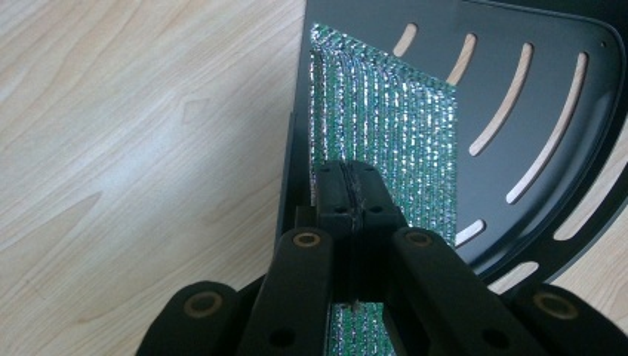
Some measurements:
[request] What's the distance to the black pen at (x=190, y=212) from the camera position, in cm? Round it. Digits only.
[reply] no black pen in view
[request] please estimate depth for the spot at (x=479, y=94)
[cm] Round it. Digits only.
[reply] 21
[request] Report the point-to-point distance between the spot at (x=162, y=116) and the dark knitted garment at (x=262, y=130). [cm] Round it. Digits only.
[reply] no dark knitted garment visible
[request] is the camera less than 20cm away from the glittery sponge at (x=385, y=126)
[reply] yes
